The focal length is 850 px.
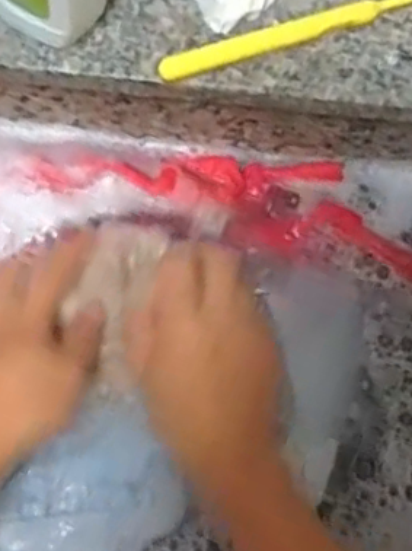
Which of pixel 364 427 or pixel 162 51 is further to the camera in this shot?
pixel 364 427

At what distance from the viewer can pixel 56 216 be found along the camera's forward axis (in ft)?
1.641

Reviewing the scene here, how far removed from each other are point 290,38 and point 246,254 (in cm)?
13.3

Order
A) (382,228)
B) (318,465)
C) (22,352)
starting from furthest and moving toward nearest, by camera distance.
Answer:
(382,228) > (318,465) > (22,352)

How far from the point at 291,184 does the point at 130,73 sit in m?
0.141

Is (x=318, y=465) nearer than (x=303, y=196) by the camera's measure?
Yes

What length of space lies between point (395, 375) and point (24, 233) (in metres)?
0.232

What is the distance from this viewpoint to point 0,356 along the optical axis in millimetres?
431

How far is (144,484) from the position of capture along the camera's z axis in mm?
470

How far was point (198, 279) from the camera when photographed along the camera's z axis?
47.3cm

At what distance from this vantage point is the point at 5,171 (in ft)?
1.647

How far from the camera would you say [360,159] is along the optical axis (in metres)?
0.530

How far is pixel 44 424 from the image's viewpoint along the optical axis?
0.424m

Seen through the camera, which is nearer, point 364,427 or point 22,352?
point 22,352

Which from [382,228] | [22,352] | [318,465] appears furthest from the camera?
[382,228]

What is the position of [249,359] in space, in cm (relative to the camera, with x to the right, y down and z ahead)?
(2.3, 4.5, 46.5)

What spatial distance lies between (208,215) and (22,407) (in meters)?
0.169

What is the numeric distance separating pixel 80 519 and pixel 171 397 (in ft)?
0.267

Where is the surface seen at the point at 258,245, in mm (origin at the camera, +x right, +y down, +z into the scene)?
(31, -18, 511)

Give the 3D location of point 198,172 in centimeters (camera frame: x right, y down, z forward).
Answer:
(-0.5, -6.3, 51.6)

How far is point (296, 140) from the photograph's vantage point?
506 millimetres

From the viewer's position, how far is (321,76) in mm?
434

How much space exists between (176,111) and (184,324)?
0.123 m
